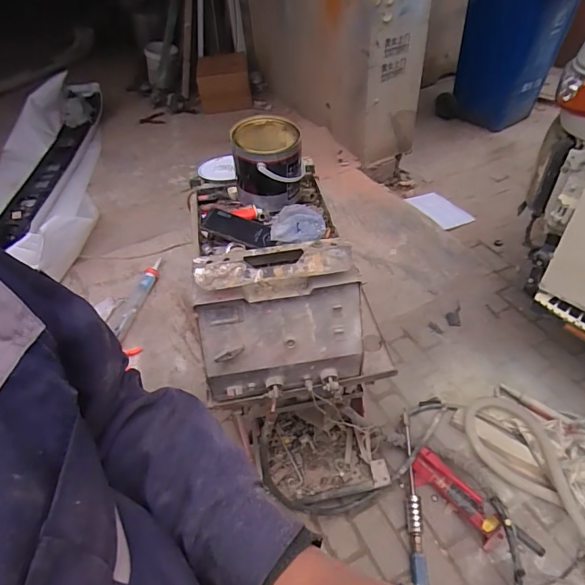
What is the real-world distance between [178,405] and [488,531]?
1211 millimetres

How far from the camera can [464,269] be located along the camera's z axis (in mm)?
2034

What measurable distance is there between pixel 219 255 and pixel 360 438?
841 mm

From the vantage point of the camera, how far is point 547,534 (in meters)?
1.267

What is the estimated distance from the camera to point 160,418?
37.6 cm

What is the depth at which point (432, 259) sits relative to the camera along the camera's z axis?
203.0 centimetres

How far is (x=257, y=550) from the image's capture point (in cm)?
30.3

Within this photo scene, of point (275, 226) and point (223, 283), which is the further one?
point (275, 226)

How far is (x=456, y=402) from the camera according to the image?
5.181 ft

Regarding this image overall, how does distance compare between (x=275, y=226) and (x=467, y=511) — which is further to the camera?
(x=467, y=511)

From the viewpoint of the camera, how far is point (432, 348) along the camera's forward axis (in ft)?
5.792

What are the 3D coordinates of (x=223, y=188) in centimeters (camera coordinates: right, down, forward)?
(-17.9, -26.8, 108.5)

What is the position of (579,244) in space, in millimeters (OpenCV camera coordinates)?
(767, -130, 1133)

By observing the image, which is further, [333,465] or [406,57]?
[406,57]

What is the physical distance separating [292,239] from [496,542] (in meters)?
1.083

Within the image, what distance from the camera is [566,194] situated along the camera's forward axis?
1112 millimetres

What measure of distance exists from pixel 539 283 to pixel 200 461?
1.262 metres

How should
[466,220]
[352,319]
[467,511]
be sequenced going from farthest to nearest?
1. [466,220]
2. [467,511]
3. [352,319]

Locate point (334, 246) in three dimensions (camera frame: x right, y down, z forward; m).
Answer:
(0.086, -0.093, 0.858)

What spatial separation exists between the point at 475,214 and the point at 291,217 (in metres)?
1.751

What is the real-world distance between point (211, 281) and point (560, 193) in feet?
3.174

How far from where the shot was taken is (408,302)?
1.917 m

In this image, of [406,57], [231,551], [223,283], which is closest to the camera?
[231,551]
